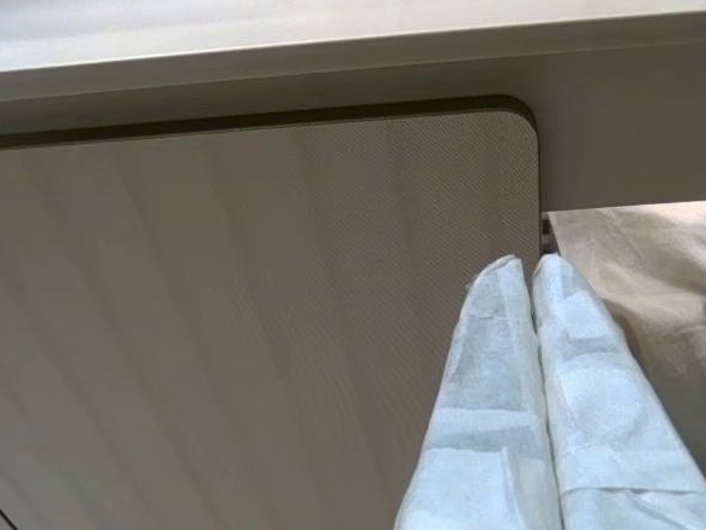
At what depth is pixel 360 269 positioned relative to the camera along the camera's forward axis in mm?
430

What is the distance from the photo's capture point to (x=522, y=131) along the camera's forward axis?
0.368 metres

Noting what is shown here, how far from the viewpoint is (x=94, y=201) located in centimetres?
41.8

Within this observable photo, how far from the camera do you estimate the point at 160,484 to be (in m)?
0.573

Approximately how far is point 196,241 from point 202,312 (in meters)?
0.050

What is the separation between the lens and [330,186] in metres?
0.397

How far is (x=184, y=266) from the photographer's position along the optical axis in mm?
440

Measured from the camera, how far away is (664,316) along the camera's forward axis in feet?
2.043

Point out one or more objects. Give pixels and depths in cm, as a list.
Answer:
- cabinet door [172,364]: 49.0 cm

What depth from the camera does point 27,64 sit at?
1.268 feet

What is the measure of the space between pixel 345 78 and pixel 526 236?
12.2cm

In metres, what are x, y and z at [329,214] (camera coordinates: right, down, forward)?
(-0.010, -0.025, 0.408)

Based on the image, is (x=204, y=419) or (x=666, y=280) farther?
(x=666, y=280)

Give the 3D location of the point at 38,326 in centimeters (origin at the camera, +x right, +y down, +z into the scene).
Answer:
(-17.8, 3.6, 48.0)

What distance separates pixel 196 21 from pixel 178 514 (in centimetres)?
36.3

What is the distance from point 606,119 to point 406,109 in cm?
9.7

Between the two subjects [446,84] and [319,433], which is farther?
[319,433]

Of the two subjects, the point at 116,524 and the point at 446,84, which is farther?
the point at 116,524
